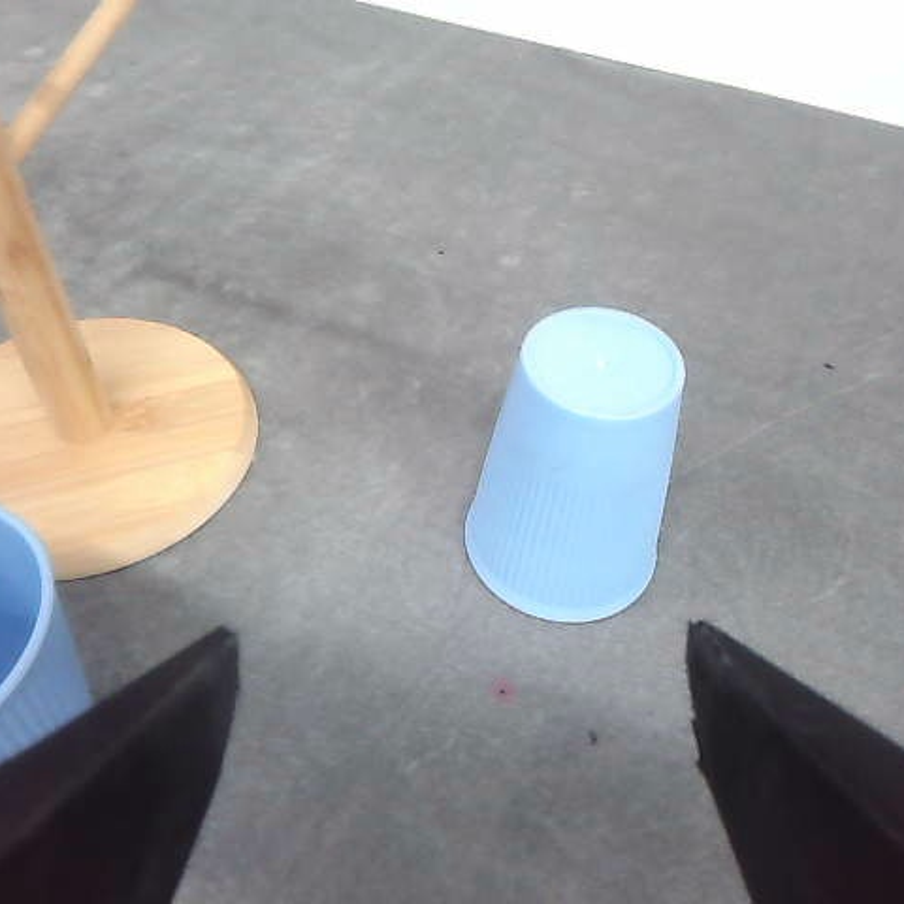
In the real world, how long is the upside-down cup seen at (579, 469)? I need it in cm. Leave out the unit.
12.7

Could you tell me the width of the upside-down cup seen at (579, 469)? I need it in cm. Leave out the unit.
6.8

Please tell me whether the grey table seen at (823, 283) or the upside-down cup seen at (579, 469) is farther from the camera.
grey table

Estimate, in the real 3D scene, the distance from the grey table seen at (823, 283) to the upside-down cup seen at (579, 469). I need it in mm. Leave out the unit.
292

